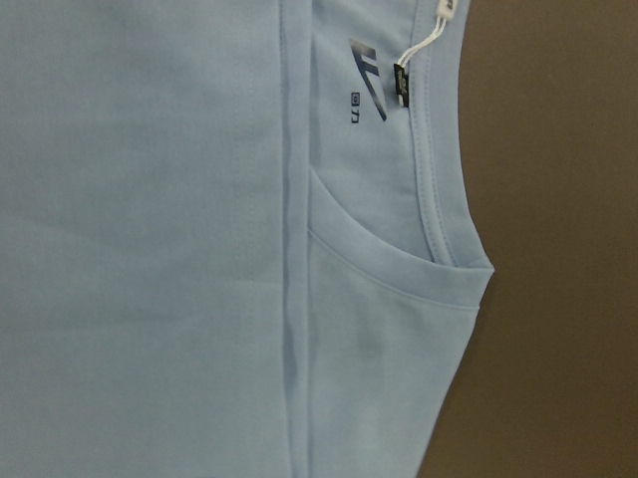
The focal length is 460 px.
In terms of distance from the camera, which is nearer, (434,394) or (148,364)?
(148,364)

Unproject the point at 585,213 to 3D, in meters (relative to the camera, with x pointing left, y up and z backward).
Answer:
(-0.131, 0.012, -0.228)

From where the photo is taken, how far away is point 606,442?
229 millimetres

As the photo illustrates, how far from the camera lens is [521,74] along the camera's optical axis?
0.222 meters

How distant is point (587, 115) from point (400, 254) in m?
0.119

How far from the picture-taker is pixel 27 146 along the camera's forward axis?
182 mm

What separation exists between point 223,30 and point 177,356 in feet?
0.455

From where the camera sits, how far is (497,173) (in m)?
0.219

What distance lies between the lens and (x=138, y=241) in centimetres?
18.9

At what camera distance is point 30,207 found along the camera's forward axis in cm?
18.2

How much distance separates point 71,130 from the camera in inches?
7.27

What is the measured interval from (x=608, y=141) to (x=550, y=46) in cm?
5.6

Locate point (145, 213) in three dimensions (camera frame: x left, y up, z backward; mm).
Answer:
(72, 10, -190)

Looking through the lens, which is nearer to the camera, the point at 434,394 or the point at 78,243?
the point at 78,243

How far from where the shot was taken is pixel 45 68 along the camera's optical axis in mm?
183

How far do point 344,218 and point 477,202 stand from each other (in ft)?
0.212

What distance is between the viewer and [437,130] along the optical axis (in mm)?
214

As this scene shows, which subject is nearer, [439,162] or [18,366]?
[18,366]

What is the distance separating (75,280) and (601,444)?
25.7cm

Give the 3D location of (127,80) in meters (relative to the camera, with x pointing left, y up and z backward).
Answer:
(0.079, 0.065, -0.189)

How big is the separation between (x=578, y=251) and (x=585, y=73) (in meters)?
0.089
